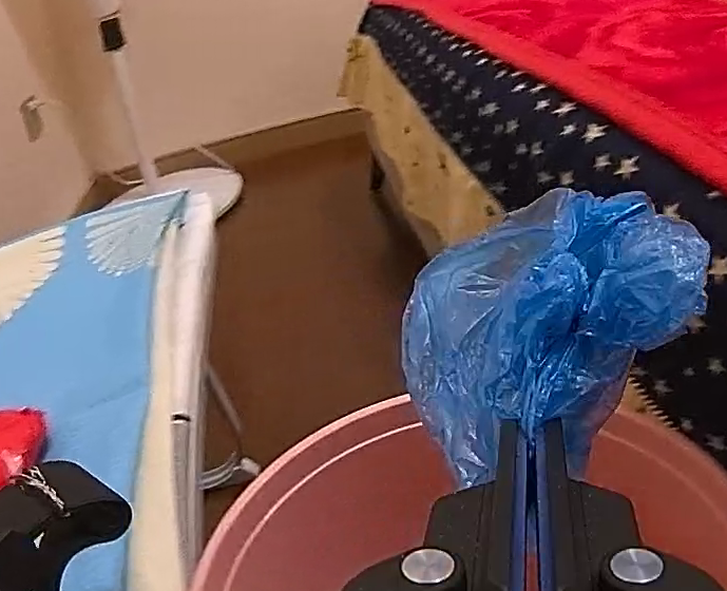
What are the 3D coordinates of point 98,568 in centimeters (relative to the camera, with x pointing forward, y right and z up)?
(26.4, -12.9, -12.2)

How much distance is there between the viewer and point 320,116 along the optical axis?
5.350 feet

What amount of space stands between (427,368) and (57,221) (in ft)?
4.614

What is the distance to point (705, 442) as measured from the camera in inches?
10.04

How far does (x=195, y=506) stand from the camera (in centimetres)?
31.3

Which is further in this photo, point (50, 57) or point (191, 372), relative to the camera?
point (50, 57)

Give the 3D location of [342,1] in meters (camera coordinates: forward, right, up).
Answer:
(1.497, -0.082, 0.718)

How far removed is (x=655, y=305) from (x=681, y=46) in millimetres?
307

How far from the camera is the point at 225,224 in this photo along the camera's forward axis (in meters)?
1.420

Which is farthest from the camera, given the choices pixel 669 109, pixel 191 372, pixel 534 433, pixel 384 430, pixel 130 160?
pixel 130 160

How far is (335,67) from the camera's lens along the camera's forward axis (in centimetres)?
157.6

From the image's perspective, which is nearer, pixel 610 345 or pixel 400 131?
pixel 610 345

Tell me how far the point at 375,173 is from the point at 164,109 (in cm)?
60.6

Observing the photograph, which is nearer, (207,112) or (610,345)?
(610,345)

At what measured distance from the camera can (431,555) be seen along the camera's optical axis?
80mm

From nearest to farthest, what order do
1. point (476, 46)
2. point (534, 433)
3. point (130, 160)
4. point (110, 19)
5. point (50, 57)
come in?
point (534, 433) → point (476, 46) → point (110, 19) → point (50, 57) → point (130, 160)

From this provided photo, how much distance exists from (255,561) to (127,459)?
0.090 m

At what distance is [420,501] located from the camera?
1.146 feet

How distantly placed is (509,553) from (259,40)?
5.213 ft

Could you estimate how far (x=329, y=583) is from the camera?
13.09 inches

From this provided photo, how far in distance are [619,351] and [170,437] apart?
0.276 meters

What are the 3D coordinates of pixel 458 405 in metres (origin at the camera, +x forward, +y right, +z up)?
(0.135, 0.020, -0.023)

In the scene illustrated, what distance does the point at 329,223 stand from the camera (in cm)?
133.6
